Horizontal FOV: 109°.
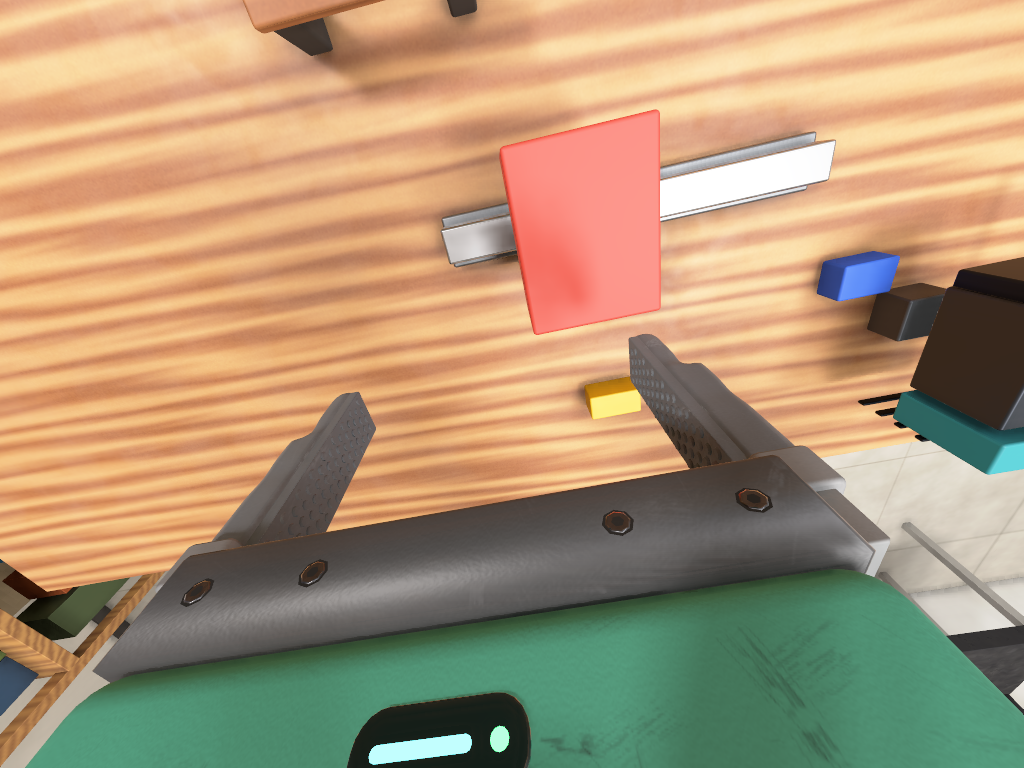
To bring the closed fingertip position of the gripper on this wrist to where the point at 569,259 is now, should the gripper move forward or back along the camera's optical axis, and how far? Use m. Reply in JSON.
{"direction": "forward", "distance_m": 0.030}

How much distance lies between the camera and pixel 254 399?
0.340 meters

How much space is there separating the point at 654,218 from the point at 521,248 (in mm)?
65

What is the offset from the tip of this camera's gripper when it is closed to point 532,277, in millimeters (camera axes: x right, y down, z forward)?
(17, -55, 33)

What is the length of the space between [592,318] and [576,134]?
0.276 feet

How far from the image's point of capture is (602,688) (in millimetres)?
39

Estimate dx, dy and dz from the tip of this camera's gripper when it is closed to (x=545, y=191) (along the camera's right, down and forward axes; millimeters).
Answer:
(22, -89, 15)

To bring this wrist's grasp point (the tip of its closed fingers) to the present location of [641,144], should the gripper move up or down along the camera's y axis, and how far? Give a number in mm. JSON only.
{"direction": "up", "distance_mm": 105}

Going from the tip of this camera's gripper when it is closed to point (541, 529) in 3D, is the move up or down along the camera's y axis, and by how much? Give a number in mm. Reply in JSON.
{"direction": "down", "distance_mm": 23}

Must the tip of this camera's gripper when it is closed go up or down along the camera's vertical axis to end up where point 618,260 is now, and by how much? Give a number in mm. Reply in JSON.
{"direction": "up", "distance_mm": 63}

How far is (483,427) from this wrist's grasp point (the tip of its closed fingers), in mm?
218

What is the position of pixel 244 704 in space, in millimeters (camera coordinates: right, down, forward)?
(-33, 39, 45)

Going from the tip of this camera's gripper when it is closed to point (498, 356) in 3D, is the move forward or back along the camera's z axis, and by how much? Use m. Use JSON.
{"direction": "forward", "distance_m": 0.175}

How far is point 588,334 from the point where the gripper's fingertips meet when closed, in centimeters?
18.9

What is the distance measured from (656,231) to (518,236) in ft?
0.220

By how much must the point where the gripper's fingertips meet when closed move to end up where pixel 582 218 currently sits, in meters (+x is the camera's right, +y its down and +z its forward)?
(0.040, -0.079, 0.021)

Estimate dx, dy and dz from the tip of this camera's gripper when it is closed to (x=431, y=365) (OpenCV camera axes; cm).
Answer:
(-6.6, -1.7, 17.7)

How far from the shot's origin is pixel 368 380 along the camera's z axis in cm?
33.5

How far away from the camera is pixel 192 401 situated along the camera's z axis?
0.339 m

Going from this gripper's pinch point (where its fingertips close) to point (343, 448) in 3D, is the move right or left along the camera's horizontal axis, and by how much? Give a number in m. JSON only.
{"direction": "left", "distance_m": 0.054}
